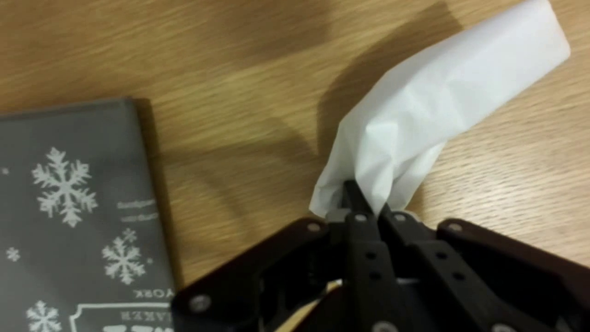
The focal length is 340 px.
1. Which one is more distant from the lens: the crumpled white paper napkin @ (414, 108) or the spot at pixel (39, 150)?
the spot at pixel (39, 150)
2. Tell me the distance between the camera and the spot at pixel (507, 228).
roughly 17.2 centimetres
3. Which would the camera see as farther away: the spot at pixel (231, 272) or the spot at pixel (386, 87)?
the spot at pixel (386, 87)
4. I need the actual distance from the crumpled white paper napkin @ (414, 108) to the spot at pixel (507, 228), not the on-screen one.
roughly 9.2 centimetres
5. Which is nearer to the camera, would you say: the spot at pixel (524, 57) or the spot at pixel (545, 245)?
the spot at pixel (524, 57)
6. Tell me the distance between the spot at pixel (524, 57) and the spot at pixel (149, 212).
roughly 17.4 centimetres
